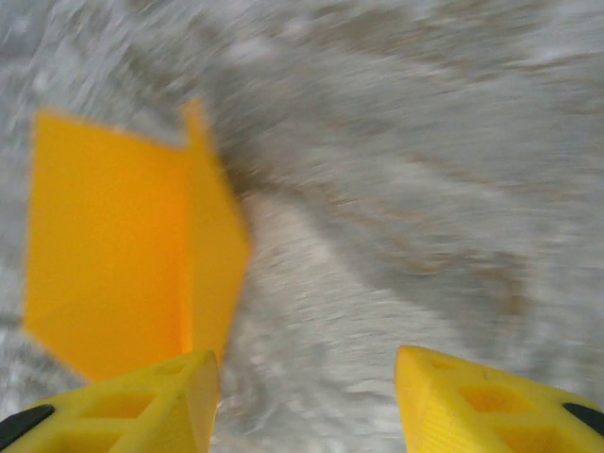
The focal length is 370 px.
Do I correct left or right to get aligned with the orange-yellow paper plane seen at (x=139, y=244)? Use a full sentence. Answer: To grasp the orange-yellow paper plane seen at (x=139, y=244), the jaws have to slide left.
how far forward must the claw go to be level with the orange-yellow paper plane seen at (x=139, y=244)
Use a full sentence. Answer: The forward offset of the orange-yellow paper plane seen at (x=139, y=244) from the gripper's fingertips along the gripper's axis is 109 millimeters.
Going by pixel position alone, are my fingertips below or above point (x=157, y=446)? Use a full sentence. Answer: The fingertips appear above point (x=157, y=446) in the picture.
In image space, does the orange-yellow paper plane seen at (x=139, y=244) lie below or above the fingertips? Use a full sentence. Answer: In the shot, the orange-yellow paper plane seen at (x=139, y=244) is above the fingertips.
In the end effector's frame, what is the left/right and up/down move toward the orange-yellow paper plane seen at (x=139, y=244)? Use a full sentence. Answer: The gripper should go 90 millimeters to the left and 23 millimeters down.
